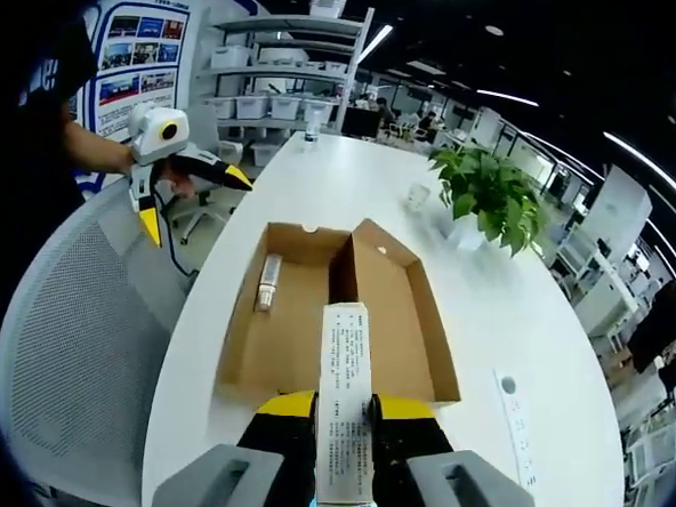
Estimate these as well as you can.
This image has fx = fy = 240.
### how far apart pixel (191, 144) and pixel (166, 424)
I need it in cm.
roughly 41.4 cm

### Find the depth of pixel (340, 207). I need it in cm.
roughly 69.9 cm

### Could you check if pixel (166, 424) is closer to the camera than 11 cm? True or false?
false

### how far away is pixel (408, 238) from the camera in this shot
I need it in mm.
roughly 643 mm

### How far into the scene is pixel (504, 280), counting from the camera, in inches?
roughly 23.6 in

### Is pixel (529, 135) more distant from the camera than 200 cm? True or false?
true

